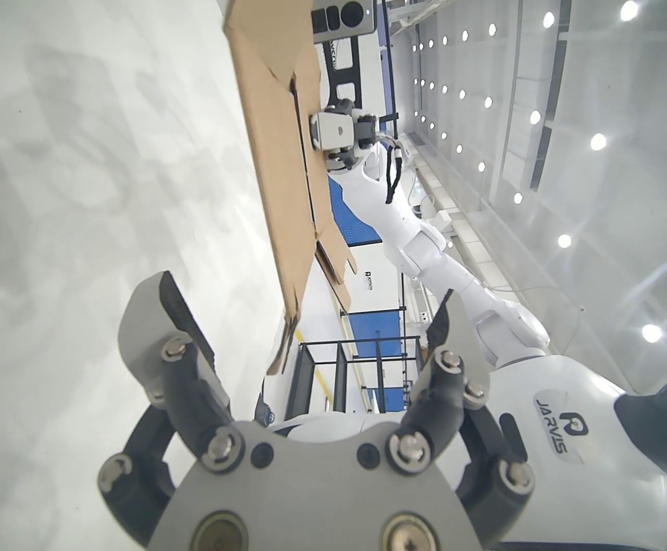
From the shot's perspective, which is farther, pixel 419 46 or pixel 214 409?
pixel 419 46

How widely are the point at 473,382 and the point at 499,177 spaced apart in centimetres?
619.6

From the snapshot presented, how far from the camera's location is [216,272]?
36.6cm

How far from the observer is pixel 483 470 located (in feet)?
0.20

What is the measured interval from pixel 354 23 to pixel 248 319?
0.41m

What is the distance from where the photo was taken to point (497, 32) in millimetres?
4015

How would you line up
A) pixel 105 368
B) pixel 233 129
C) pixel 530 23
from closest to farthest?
pixel 105 368 → pixel 233 129 → pixel 530 23

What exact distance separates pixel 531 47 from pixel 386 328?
507.1 centimetres

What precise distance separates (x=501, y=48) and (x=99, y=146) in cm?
652.4

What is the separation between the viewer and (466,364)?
8.2 cm

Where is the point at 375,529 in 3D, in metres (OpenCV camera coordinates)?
(0.011, 0.048, 0.045)

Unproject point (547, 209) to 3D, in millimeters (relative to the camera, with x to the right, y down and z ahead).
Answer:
(3746, -1150, 3878)

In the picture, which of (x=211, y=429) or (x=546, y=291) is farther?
(x=546, y=291)

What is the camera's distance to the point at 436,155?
21.160 ft

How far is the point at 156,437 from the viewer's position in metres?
0.07

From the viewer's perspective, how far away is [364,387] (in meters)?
4.97

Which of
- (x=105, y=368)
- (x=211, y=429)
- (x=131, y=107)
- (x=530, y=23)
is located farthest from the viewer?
(x=530, y=23)

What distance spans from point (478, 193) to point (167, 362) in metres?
6.74

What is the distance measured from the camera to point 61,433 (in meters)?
0.16

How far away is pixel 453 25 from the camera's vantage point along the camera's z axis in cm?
498.2

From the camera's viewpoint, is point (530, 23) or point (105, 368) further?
point (530, 23)

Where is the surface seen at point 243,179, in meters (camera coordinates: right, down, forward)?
(-0.143, -0.189, 0.469)

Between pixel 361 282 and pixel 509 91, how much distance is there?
4.32m
